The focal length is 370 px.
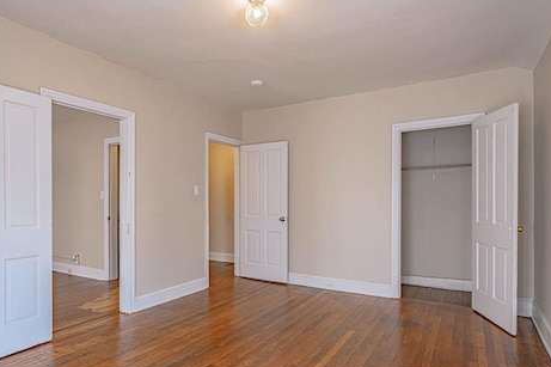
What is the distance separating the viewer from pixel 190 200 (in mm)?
4813

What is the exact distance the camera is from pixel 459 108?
4547mm

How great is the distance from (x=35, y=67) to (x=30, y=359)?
7.77 feet

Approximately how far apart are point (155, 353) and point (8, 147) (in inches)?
78.3

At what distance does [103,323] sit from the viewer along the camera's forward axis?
11.5ft

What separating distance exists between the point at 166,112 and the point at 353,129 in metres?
2.42

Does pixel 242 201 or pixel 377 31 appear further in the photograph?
pixel 242 201

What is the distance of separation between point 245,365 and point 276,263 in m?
2.82

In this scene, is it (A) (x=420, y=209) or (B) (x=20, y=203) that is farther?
(A) (x=420, y=209)

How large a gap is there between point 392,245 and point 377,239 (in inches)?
8.0

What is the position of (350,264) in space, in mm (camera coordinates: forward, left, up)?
(5039, -984, -1090)

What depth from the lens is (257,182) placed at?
5.74m

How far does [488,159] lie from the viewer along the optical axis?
4.03 meters

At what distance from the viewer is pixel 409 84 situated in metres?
4.74

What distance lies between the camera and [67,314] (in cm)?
370

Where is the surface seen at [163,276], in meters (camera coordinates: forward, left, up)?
(4.31, 1.35, -1.12)

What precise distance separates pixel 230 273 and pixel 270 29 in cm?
424

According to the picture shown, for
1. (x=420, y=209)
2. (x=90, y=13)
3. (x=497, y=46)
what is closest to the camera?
(x=90, y=13)

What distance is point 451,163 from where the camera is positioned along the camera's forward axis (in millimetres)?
5511

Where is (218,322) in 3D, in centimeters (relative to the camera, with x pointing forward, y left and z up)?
(365, 58, -140)

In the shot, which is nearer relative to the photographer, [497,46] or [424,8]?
[424,8]

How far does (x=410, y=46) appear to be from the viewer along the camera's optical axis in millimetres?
3563

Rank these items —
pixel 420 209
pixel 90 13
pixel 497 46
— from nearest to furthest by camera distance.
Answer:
1. pixel 90 13
2. pixel 497 46
3. pixel 420 209
